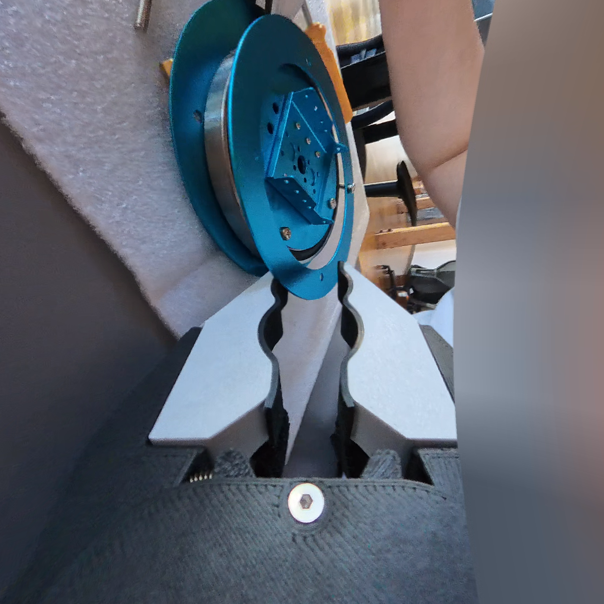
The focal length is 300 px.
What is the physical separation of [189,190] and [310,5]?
0.232 meters

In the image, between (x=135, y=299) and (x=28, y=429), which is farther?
(x=135, y=299)

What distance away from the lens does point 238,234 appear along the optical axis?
0.422 feet

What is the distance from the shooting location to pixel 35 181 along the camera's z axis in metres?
0.075

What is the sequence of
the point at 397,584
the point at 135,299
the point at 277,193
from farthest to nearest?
the point at 277,193
the point at 135,299
the point at 397,584

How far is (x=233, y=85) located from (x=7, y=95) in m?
0.058

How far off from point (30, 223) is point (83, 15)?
0.062 metres

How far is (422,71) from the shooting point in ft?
0.878

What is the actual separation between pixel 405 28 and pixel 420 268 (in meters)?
3.781

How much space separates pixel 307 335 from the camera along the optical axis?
201 millimetres

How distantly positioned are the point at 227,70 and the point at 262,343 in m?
0.101

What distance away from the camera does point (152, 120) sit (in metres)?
0.103

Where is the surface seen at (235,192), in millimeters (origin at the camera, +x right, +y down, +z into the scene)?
(-25, -42, 114)

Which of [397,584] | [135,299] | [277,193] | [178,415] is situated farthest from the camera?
[277,193]

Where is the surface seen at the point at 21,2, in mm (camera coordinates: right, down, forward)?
(-67, -72, 73)

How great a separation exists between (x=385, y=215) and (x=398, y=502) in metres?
4.649

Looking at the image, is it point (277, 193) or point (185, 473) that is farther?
point (277, 193)

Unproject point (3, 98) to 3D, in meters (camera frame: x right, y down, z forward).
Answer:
(-0.067, -0.046, 0.069)

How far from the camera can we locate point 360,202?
34.0 cm

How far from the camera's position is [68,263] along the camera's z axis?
81mm

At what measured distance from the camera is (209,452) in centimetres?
6.5

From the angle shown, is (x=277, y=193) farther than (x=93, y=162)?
Yes

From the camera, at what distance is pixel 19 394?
71 mm
